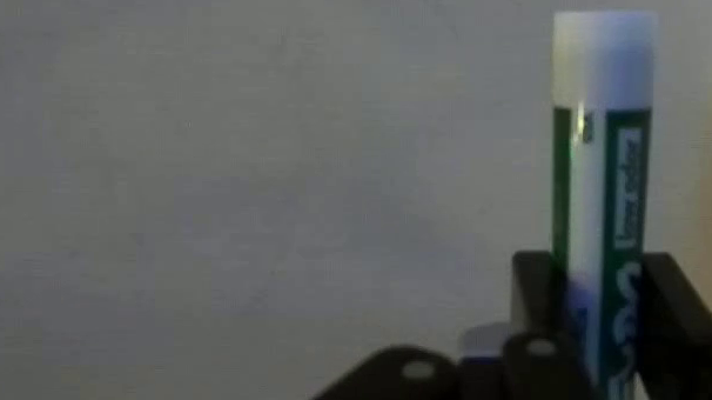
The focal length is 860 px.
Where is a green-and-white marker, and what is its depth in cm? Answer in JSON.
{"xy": [602, 40], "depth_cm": 15.3}
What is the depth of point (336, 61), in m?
0.254
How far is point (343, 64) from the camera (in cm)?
25.4
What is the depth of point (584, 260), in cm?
15.4
